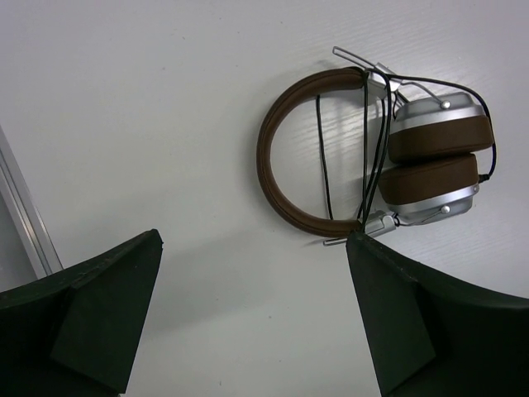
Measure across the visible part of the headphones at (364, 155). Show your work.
Real size ≈ 17.5 cm
Endpoints: (262, 124), (478, 191)
Apparent size = sqrt((478 - 262)^2 + (191 - 124)^2) = 226 px
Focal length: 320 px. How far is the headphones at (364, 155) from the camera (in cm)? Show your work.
Depth = focal length * real size / apparent size = 320 * 17.5 / 226 = 24.8 cm
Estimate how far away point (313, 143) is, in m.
0.303
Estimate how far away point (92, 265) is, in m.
0.102
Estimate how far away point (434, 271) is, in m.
0.093
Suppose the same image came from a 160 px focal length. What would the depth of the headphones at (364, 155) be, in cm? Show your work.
Depth = focal length * real size / apparent size = 160 * 17.5 / 226 = 12.4 cm
